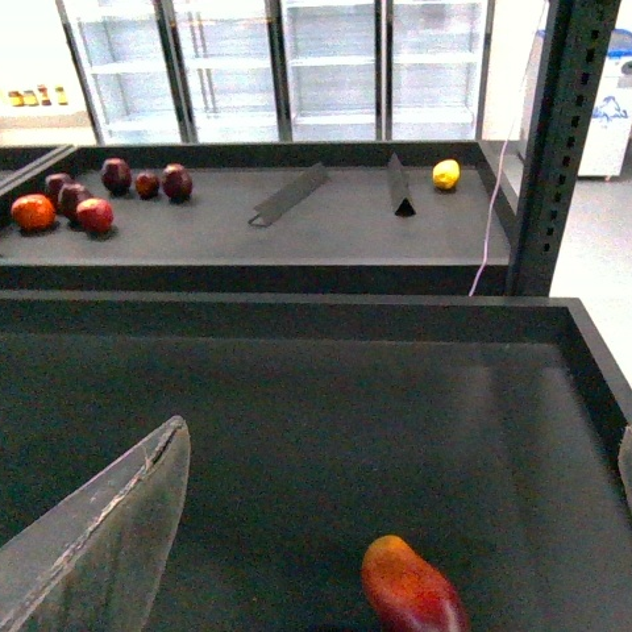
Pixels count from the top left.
Is the red-orange mango near x=406, y=593 left or right of the gripper, and by how much? A rough figure will do. It comes to 3 centimeters right.
To point my fingers straight at the red-orange mango near x=406, y=593, up or down in my image? Down.
From where this photo was taken, how far away is the red-orange mango near x=406, y=593? A rough figure will do. The camera is 44 centimeters from the red-orange mango near x=406, y=593.
